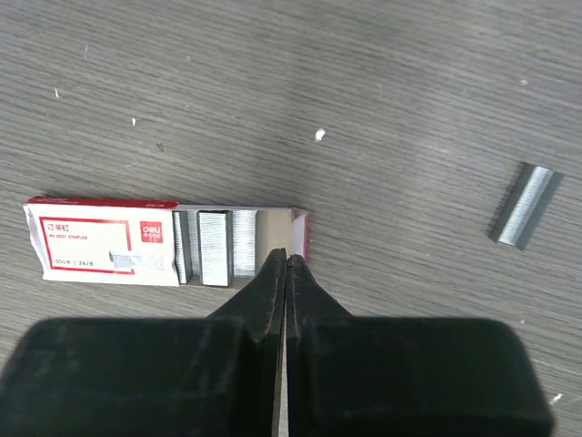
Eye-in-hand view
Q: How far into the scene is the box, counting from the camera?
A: About 16.1 centimeters
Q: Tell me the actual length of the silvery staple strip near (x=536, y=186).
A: About 3.6 centimeters
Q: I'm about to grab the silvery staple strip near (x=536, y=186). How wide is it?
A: About 1.6 centimeters
